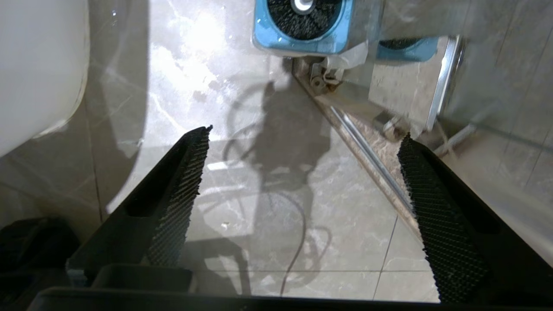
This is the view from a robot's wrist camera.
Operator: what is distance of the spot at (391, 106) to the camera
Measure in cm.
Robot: 21.7 cm.
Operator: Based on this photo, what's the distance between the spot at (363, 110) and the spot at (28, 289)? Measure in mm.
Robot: 439 mm.
